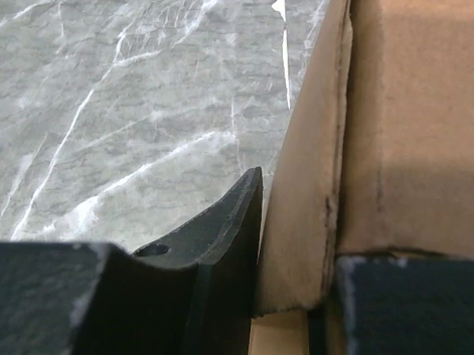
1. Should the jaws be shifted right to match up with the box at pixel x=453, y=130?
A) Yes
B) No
A)
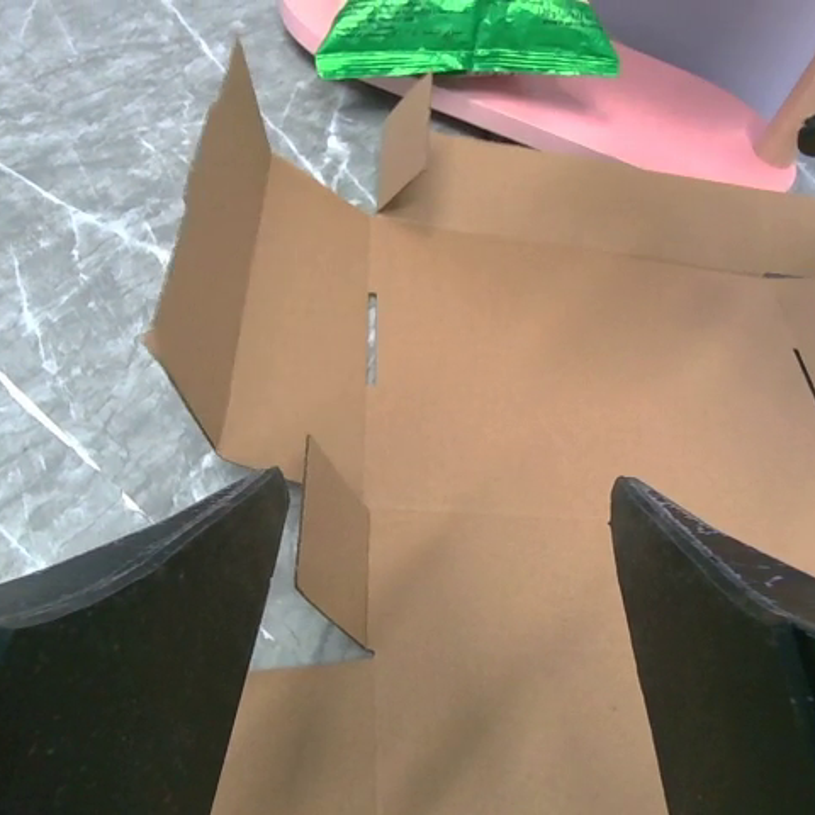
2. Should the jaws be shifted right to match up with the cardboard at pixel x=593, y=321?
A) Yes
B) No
A)
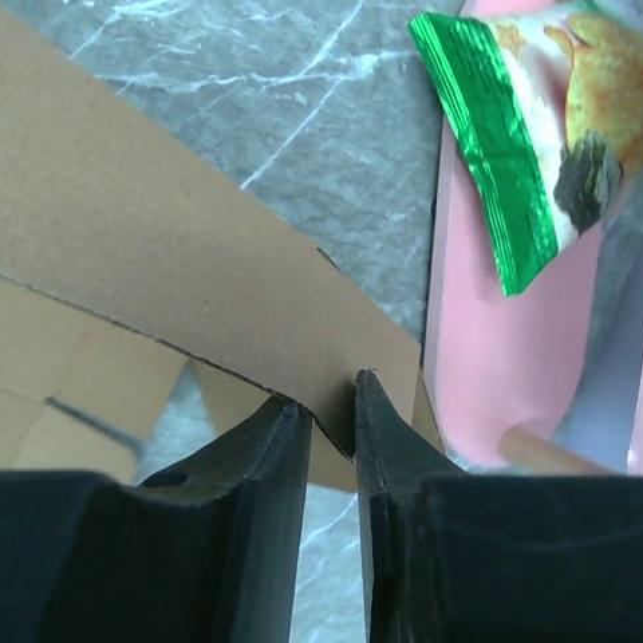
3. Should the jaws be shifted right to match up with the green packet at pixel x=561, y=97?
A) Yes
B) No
A)
